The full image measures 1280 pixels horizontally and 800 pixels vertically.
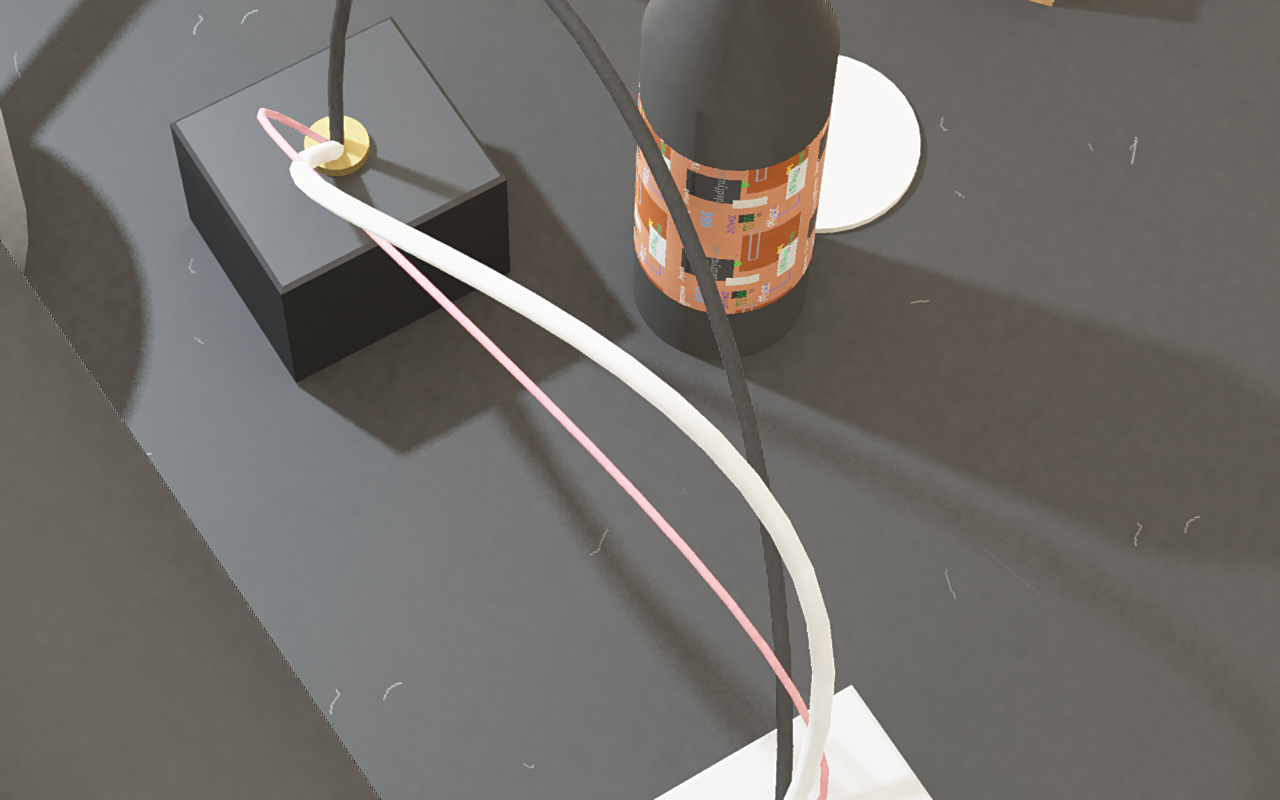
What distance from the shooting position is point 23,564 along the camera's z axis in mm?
618

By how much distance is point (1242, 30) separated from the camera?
1.377 metres

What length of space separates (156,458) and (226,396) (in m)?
0.040

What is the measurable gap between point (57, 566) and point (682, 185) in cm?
58.7

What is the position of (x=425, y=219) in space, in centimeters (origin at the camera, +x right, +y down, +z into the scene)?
(-8.8, -7.4, 123.0)

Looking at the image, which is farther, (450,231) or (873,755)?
(450,231)

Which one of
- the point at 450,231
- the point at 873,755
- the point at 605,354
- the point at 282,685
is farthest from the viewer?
the point at 450,231

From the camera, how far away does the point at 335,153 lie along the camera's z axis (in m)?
1.222

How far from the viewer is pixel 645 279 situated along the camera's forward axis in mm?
1268

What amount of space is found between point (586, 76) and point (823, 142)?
0.206 meters

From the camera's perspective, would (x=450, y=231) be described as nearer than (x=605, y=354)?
No

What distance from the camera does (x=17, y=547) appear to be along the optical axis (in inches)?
24.33

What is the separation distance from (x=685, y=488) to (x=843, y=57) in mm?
228

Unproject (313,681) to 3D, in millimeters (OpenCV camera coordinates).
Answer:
(-132, 114, 1216)

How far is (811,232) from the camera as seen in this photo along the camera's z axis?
4.071 ft

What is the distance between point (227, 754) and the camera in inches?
24.58

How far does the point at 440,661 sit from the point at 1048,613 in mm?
250

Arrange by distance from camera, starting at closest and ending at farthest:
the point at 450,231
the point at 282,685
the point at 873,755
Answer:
the point at 282,685, the point at 873,755, the point at 450,231

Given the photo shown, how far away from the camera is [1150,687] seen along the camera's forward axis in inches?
48.10

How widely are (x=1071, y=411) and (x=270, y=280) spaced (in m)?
0.343

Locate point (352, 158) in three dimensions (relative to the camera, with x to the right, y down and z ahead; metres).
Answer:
(-0.118, -0.099, 1.236)

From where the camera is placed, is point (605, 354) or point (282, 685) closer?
point (282, 685)

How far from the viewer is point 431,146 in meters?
1.245
